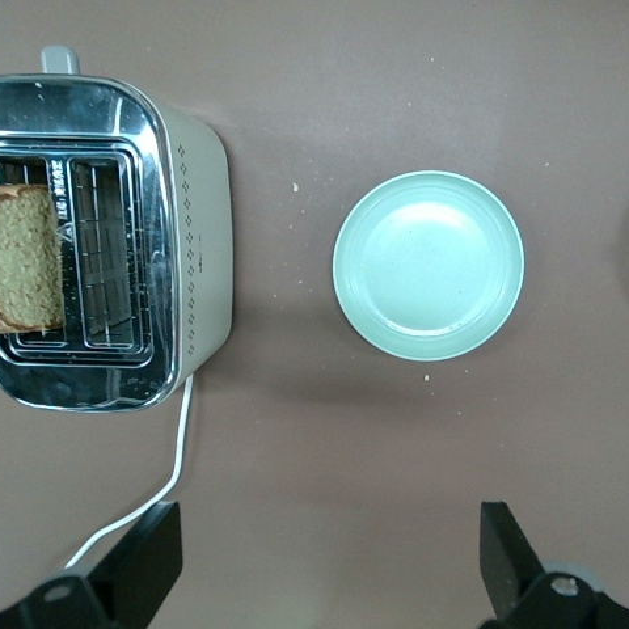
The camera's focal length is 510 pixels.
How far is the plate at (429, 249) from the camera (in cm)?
53.4
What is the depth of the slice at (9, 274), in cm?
35.2
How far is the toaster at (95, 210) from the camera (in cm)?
37.0
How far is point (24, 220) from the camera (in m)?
0.359
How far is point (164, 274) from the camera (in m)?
0.374
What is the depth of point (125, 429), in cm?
59.6
